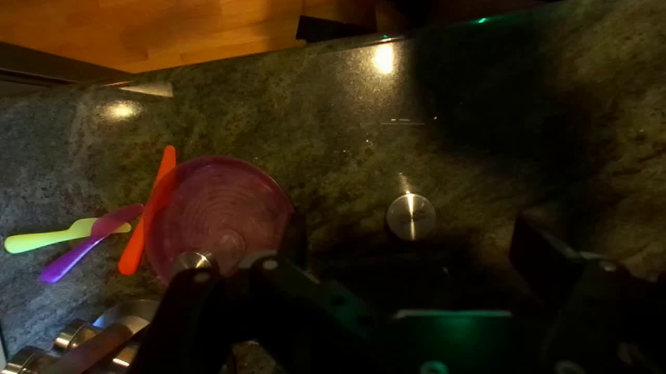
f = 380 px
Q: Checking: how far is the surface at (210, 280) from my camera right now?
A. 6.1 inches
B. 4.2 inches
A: B.
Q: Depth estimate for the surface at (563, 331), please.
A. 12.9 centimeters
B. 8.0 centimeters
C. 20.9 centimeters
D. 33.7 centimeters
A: B.
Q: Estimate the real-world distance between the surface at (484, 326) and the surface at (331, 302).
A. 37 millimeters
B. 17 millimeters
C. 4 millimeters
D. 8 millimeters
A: A.
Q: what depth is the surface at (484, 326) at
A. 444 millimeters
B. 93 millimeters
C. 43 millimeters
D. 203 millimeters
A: B.
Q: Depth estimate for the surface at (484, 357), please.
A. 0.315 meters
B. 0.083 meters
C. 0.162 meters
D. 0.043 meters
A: B.
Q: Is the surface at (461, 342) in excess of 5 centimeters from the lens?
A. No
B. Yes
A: B.
